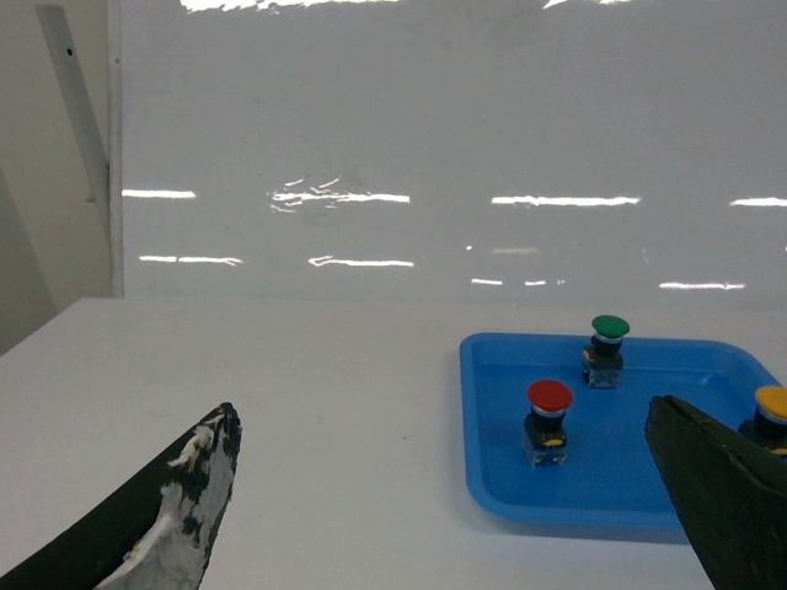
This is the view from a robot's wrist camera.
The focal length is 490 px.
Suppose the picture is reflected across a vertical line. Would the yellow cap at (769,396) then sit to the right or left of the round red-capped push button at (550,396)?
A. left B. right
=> A
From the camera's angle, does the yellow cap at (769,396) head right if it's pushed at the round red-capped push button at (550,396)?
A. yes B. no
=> B
